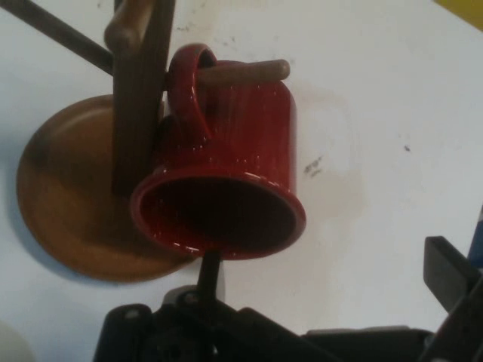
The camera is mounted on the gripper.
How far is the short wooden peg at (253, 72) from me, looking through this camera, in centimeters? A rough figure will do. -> The z-distance from the camera to the short wooden peg at (253, 72) is 21 centimeters.
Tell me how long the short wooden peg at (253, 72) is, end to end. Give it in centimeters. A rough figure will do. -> The physical length of the short wooden peg at (253, 72) comes to roughly 5 centimeters.
